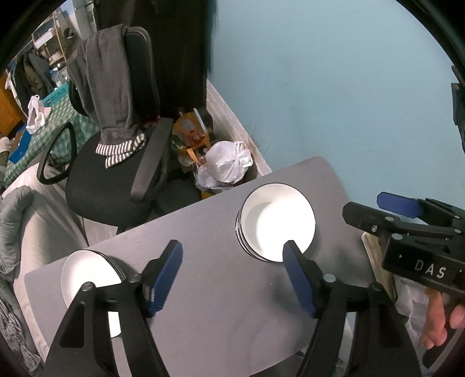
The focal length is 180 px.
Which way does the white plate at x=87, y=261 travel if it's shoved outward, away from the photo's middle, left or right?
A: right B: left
B
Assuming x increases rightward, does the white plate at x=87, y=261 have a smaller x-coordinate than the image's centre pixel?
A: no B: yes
B
